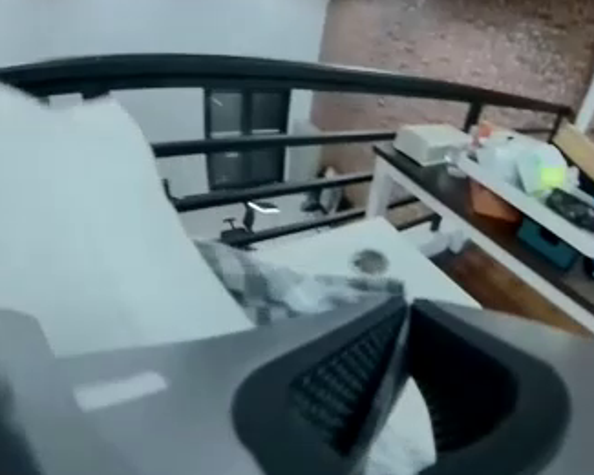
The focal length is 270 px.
Q1. I need the depth offset of the spot at pixel (264, 26) relative to the spot at pixel (585, 83), please. Report lengths in m.
A1. 3.62

Q2. I need the depth offset of the spot at pixel (269, 19) relative to the spot at pixel (454, 143), please. Report lengths in m.
A2. 4.01

Q3. I need the depth offset of the spot at pixel (300, 170) relative to the spot at pixel (170, 103), please. Report lengths in m.
A3. 1.04

